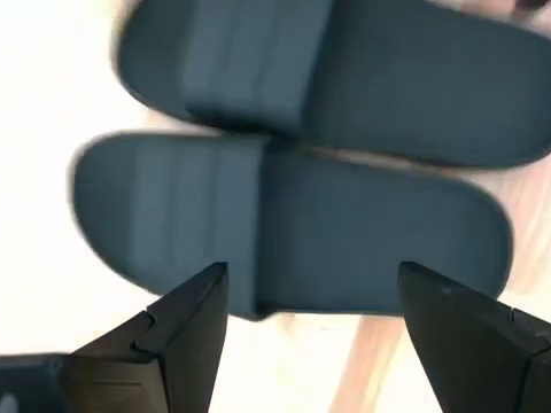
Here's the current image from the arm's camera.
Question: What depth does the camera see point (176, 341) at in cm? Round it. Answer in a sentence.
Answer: Looking through the camera, point (176, 341) is about 7 cm away.

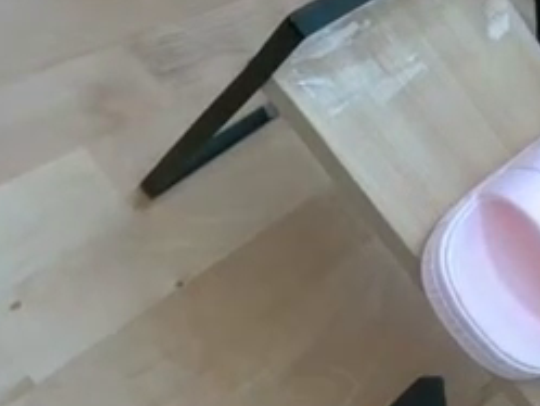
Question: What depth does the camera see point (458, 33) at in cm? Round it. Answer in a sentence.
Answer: Looking through the camera, point (458, 33) is about 40 cm away.

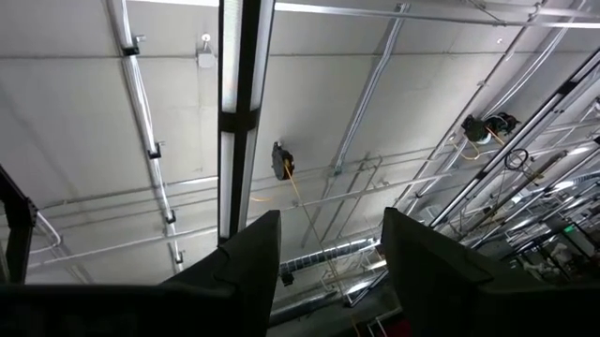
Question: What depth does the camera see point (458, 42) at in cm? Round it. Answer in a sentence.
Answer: Looking through the camera, point (458, 42) is about 242 cm away.

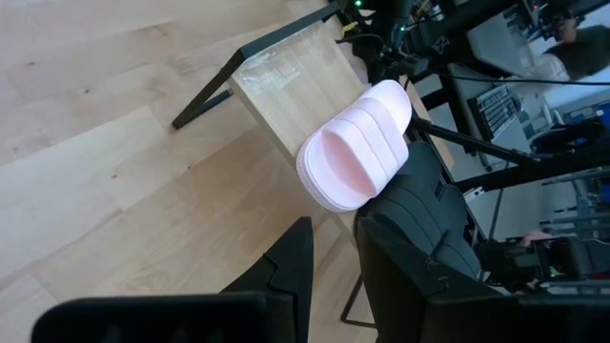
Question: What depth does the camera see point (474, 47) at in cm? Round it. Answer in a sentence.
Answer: Looking through the camera, point (474, 47) is about 96 cm away.

